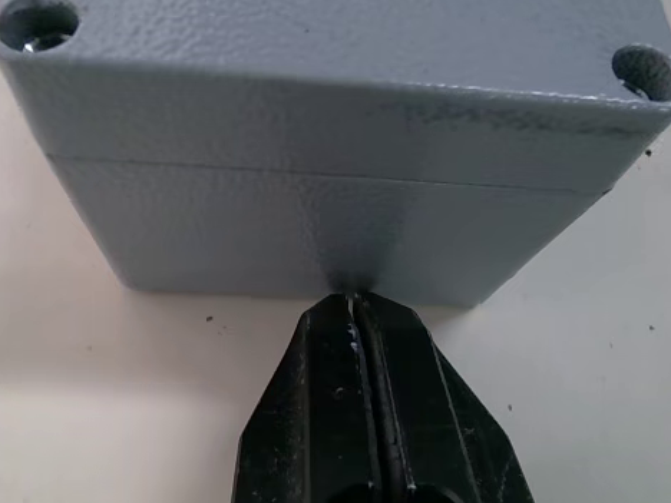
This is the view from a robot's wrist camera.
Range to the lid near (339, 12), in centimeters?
5.9 cm
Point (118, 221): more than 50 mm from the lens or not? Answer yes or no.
Yes
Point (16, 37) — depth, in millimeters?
55 mm
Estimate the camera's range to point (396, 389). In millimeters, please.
68 mm
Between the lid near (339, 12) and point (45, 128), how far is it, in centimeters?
3.4 cm
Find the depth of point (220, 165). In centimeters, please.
6.4 cm
